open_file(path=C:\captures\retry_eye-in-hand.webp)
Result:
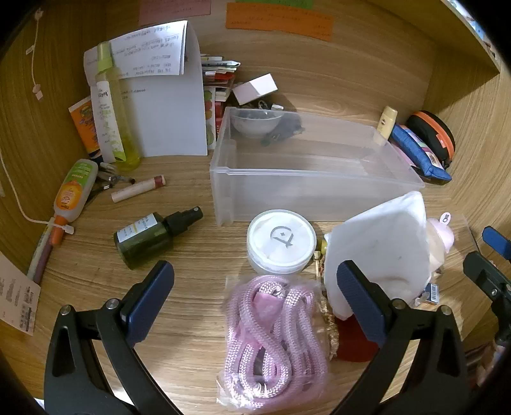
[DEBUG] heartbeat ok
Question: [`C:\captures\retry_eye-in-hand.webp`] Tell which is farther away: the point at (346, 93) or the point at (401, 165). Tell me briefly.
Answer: The point at (346, 93) is further away.

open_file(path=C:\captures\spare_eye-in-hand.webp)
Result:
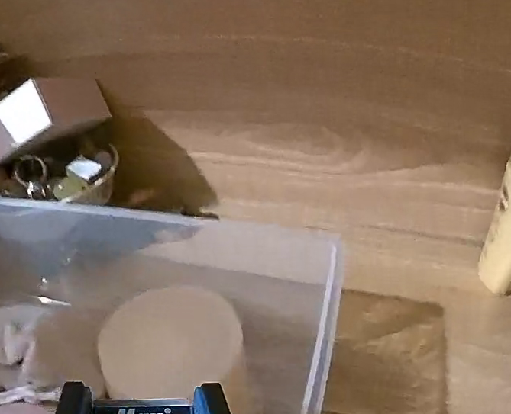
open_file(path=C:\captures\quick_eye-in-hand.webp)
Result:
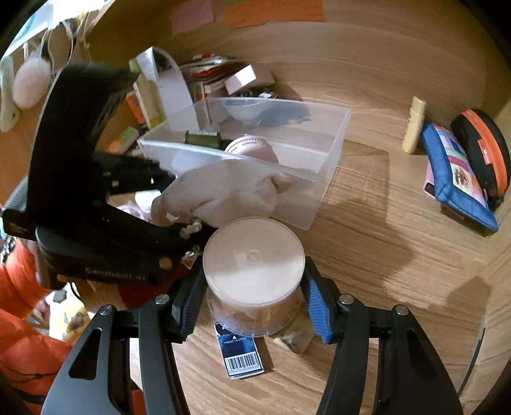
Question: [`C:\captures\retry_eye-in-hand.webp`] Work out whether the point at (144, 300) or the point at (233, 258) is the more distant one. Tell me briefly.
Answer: The point at (233, 258), it's more distant.

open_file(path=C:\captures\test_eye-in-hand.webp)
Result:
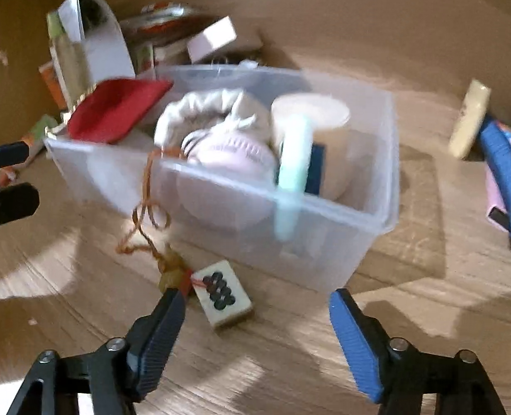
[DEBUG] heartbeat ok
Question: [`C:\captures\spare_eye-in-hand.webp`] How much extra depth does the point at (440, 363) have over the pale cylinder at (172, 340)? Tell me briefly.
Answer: The gap is 75 mm.

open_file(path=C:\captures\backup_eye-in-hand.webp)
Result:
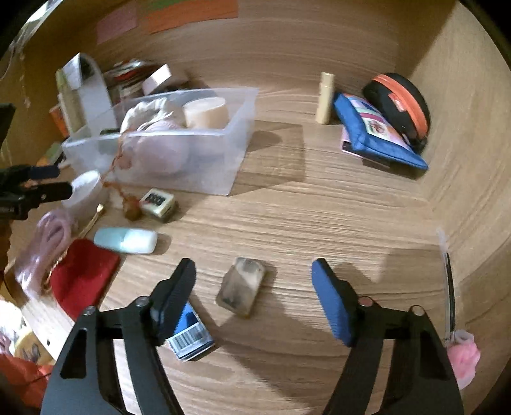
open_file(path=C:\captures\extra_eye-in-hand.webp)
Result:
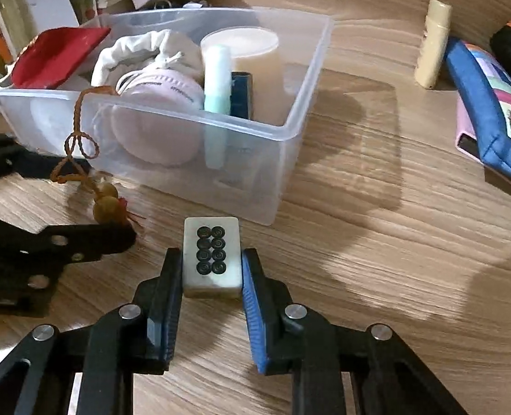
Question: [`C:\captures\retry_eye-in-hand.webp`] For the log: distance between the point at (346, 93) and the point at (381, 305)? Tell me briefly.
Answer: About 430 mm.

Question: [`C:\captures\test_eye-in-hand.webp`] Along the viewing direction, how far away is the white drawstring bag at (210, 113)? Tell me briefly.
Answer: I'd estimate 153 mm.

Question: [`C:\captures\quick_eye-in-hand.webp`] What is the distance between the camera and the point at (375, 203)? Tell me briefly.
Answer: It's about 198 mm away.

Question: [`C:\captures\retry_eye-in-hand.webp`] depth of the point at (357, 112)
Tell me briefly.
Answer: I'd say 378 mm.

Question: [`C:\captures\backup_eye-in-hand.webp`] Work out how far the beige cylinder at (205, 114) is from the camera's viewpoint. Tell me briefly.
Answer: The camera is 193 mm from the beige cylinder at (205, 114).

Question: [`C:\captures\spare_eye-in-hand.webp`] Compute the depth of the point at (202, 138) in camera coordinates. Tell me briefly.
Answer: Estimated at 327 mm.

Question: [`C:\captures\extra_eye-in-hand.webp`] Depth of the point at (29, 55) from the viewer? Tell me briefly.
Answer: 147 mm or so.

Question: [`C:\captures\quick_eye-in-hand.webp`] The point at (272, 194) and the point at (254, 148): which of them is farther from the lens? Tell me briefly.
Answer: It's the point at (254, 148).

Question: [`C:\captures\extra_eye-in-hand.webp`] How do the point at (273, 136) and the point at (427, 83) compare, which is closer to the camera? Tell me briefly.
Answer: the point at (273, 136)

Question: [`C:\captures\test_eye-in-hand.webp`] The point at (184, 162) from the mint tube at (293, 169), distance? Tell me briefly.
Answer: Best guess: 55 mm.

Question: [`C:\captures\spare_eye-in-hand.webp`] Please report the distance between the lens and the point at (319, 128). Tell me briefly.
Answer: That's 305 mm.

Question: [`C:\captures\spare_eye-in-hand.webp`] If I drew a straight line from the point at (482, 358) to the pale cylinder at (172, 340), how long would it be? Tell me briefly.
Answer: I'd say 181 mm.

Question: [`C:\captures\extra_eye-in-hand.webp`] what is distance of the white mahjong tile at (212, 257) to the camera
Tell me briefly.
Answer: It's roughly 113 mm from the lens.

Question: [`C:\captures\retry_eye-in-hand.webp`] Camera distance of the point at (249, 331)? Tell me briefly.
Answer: Roughly 124 mm from the viewpoint.

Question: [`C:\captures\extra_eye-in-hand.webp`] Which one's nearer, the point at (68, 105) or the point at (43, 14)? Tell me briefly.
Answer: The point at (68, 105) is closest.

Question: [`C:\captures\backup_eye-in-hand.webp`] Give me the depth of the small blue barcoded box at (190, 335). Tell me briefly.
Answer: Estimated at 101 mm.

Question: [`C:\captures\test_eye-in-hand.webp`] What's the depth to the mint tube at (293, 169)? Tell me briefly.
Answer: I'd say 130 mm.

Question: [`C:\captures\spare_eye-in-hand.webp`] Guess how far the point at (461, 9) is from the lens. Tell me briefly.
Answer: It's about 242 mm away.

